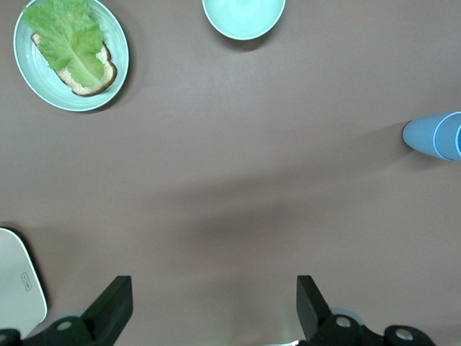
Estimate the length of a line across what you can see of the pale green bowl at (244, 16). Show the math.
Physical size ≈ 11.3 cm
Edges: (208, 20), (277, 20)
Apparent size = 277 - 208 = 69 px
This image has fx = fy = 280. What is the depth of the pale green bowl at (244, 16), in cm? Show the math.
Distance = focal length × physical size / apparent size = 280 × 11.3 / 69 = 45.9 cm
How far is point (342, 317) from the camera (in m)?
0.105
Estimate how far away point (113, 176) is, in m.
0.556
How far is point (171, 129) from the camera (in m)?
0.536
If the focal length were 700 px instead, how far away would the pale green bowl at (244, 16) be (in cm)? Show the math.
Distance = focal length × physical size / apparent size = 700 × 11.3 / 69 = 114.6 cm
